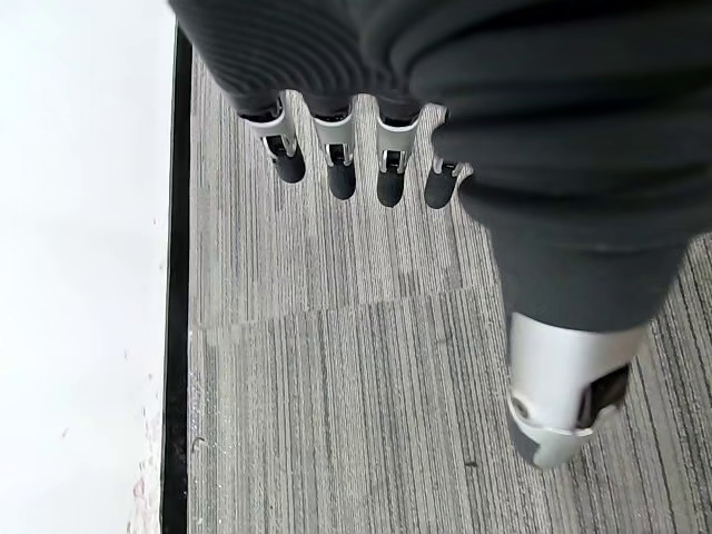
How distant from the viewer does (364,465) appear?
532 mm

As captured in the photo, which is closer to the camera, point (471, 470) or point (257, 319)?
point (471, 470)

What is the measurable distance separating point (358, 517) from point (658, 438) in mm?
408

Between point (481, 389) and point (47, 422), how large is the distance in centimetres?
61.7

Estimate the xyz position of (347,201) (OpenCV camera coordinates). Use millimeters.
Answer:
(-31, -158, 633)

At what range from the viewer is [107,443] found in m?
0.546

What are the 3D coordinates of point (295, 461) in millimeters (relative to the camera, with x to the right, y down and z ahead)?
(-117, 293, 581)

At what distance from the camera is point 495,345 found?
1.601 ft

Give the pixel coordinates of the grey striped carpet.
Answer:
[356,402]

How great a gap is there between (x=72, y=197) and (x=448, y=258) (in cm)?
62.9

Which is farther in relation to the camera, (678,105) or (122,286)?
(122,286)

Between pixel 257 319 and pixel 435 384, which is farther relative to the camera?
pixel 257 319

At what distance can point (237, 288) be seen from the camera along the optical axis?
2.314 ft

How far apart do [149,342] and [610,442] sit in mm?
728

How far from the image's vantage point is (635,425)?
40.5 cm

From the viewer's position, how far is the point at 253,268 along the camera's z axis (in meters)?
0.697

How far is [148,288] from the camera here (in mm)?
650

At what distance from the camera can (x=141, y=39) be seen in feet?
2.441
